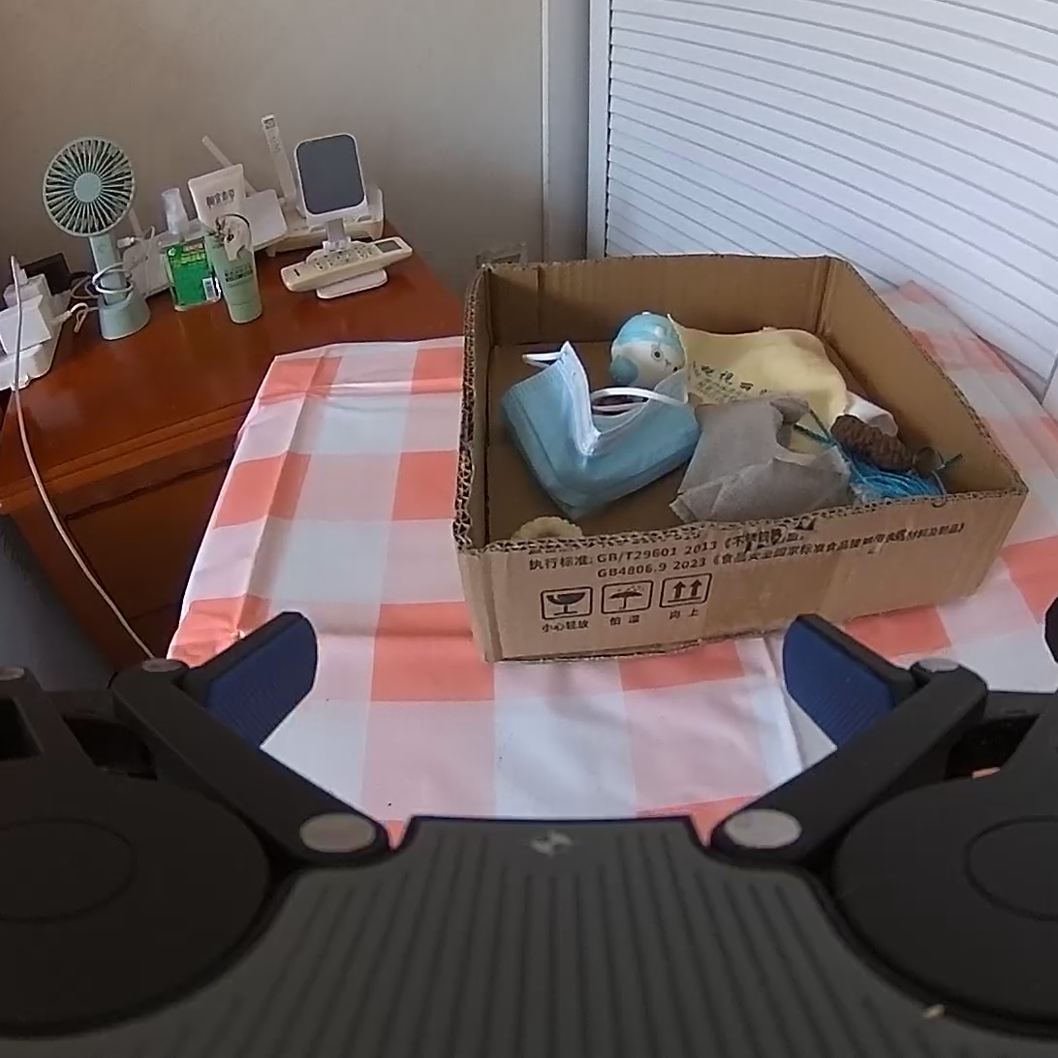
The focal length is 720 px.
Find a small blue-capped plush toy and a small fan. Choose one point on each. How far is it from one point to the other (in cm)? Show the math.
Small blue-capped plush toy: at (651, 350), depth ≈ 40.1 cm
Small fan: at (94, 204), depth ≈ 58.4 cm
Difference in the image plane ≈ 54.0 cm
Depth difference = 58.4 - 40.1 = 18.3 cm
Distance = √(difference in the image plane² + depth difference²) = √(54.0² + 18.3²) = 57.0 cm
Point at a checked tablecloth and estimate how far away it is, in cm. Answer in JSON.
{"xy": [365, 456], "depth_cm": 41.6}
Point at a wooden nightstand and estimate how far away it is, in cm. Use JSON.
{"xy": [171, 398], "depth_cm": 56.4}
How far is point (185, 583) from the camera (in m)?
0.62
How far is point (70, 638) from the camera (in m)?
0.57
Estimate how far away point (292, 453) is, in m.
0.42
